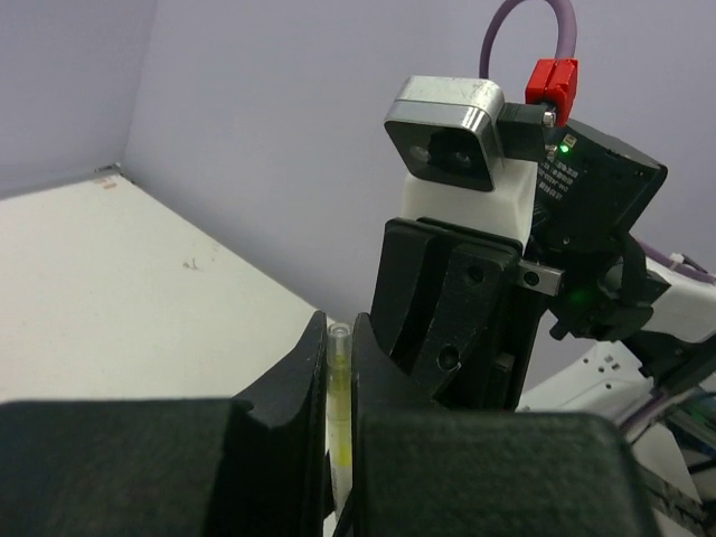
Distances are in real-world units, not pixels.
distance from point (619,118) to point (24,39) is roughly 31.7 in
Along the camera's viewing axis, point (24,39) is 22.8 in out.
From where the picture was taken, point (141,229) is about 29.2 in away.
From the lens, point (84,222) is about 27.2 in away.
